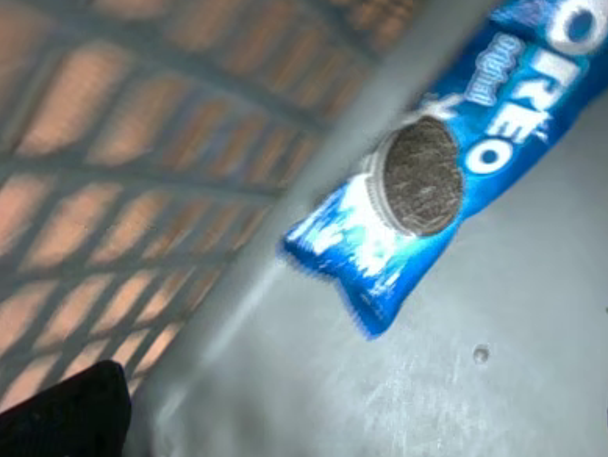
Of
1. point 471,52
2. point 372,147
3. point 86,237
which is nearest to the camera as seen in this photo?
point 86,237

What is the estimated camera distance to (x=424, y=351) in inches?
9.13

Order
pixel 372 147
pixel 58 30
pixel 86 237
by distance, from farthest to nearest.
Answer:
pixel 372 147 > pixel 86 237 > pixel 58 30

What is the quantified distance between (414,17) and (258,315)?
0.157 metres

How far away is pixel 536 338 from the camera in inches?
8.43

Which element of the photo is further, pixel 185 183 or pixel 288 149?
pixel 288 149

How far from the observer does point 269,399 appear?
10.23 inches

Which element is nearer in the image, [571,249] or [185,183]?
[185,183]

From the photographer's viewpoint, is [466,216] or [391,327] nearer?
[466,216]

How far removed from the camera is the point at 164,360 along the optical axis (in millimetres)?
263

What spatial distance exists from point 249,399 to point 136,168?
0.154 m

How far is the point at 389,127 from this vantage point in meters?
0.220

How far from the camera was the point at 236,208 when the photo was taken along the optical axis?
21.4 cm

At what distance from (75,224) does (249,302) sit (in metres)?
0.120

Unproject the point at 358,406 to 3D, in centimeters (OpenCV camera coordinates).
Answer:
(2.7, 8.5, 24.5)

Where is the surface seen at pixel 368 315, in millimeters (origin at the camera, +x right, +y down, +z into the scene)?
(28, 38, 220)

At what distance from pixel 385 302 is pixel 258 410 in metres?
0.094

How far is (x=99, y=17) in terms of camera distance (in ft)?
0.355

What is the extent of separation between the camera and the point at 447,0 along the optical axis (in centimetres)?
21.0

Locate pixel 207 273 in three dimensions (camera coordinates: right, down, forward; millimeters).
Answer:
(-42, 20, 235)

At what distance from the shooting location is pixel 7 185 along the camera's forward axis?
121 mm

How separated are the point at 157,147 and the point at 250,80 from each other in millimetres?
36

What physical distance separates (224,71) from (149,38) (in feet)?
0.100
